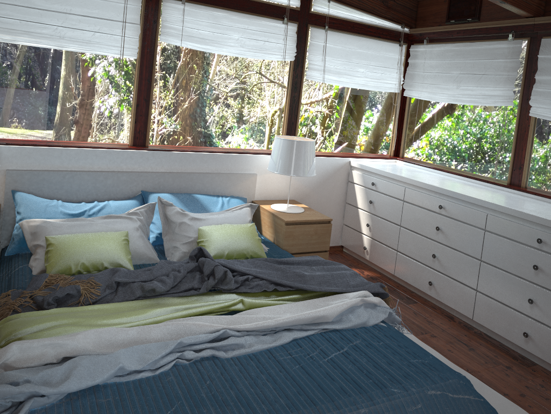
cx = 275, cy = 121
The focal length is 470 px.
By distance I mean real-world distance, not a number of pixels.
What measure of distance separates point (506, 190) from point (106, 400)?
320cm

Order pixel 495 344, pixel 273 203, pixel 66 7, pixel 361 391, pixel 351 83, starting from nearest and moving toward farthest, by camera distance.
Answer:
pixel 361 391 < pixel 495 344 < pixel 66 7 < pixel 273 203 < pixel 351 83

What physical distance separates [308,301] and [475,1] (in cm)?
318

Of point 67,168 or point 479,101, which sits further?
point 479,101

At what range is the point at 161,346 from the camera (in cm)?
196

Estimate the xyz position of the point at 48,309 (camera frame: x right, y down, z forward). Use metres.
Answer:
(-1.06, 0.87, 2.19)

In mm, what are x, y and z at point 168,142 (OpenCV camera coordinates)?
(-866, 165, 3807)

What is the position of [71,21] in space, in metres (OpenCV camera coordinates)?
(-1.46, -0.71, 3.35)

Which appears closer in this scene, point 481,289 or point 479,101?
point 481,289

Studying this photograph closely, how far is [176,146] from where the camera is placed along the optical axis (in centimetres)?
384

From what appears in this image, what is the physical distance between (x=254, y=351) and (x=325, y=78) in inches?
110

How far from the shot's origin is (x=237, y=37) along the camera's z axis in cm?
396

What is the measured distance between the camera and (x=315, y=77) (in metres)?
4.35

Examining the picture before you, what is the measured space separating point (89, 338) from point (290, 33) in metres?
2.97

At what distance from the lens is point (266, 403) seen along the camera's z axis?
5.75ft

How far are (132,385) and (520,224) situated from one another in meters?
2.43

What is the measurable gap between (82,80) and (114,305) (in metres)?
1.83

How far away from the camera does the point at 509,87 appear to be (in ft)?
12.4

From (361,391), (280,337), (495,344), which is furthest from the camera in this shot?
(495,344)

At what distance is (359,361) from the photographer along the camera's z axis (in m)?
2.10

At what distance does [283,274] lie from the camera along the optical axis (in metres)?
2.66

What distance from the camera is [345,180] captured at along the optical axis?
4518mm

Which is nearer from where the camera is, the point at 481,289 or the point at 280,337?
the point at 280,337
